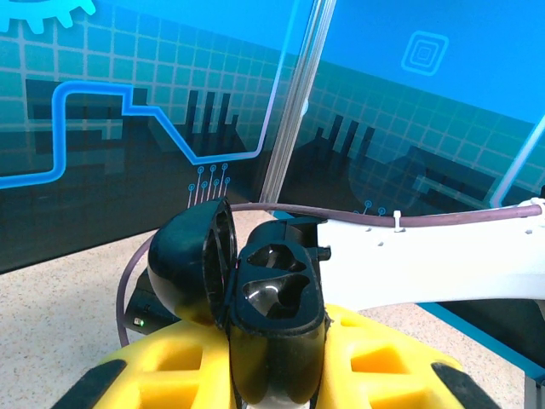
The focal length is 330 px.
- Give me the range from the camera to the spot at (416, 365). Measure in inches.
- Maybe 2.5 in.
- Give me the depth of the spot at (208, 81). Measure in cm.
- Estimated at 64.1 cm.
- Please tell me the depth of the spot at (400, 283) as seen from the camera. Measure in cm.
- Maybe 23.0 cm.
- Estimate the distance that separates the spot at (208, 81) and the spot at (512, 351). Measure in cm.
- 81.3 cm or so.
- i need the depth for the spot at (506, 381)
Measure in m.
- That's 0.573 m.
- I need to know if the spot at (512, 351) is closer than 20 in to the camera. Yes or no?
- no
